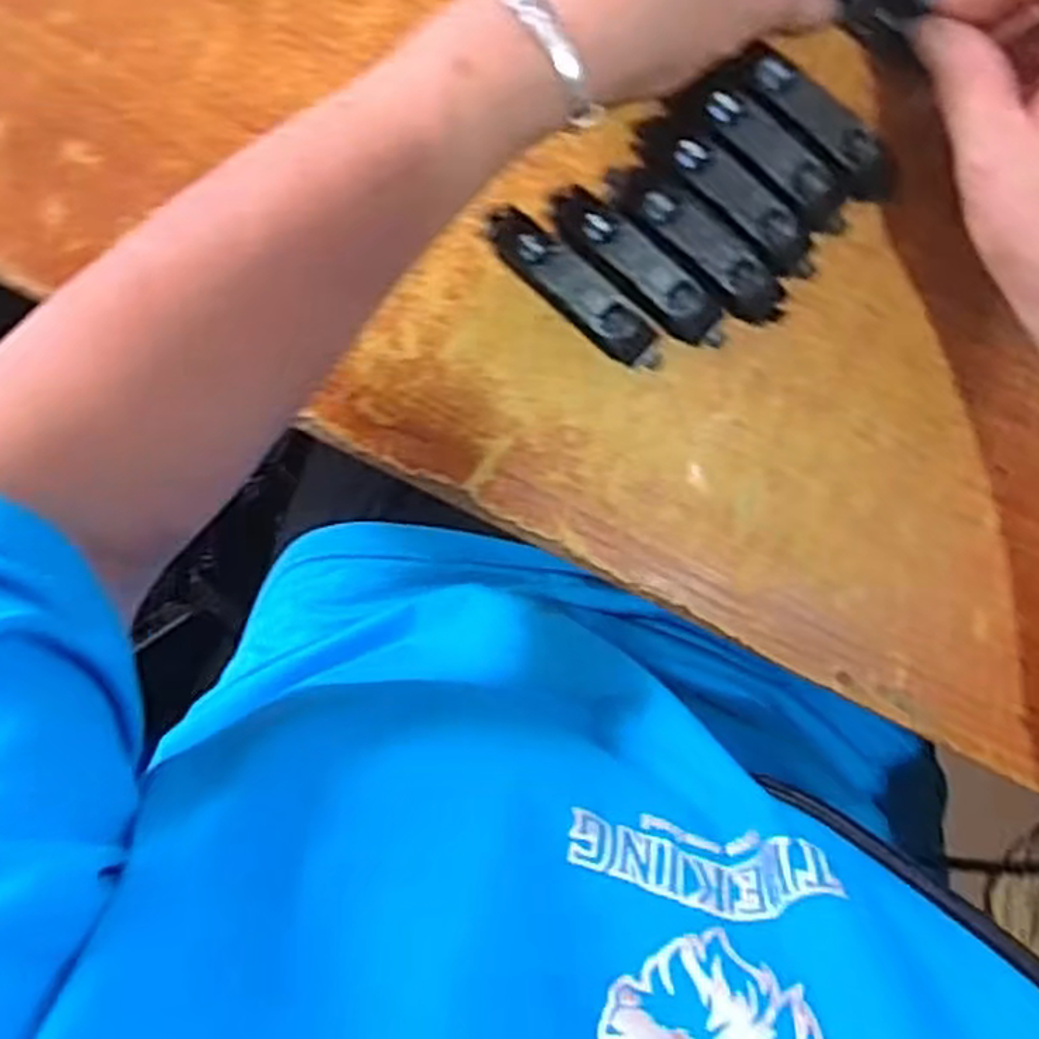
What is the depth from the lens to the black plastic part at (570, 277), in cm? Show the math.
Edge pixels: (489, 213), (656, 361)
Actual span across the view: about 8.2 cm
Apparent span = sqrt((656 - 489)^2 + (361 - 213)^2) = 223 px
Focal length: about 990 px
Depth = focal length * actual span / apparent span = 990 * 8.2 / 223 = 36.4 cm
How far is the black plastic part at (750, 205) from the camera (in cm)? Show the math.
Edge pixels: (679, 138), (810, 271)
Actual span across the view: about 6.8 cm
Apparent span = sqrt((810 - 679)^2 + (271 - 138)^2) = 187 px
Depth = focal length * actual span / apparent span = 990 * 6.8 / 187 = 36.0 cm
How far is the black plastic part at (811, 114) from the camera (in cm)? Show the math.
Edge pixels: (752, 51), (889, 192)
Actual span across the view: about 7.2 cm
Apparent span = sqrt((889 - 752)^2 + (192 - 51)^2) = 197 px
Depth = focal length * actual span / apparent span = 990 * 7.2 / 197 = 36.2 cm
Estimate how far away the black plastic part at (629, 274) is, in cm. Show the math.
Edge pixels: (558, 195), (712, 334)
Actual span across the view: about 7.6 cm
Apparent span = sqrt((712 - 558)^2 + (334 - 195)^2) = 207 px
Depth = focal length * actual span / apparent span = 990 * 7.6 / 207 = 36.3 cm
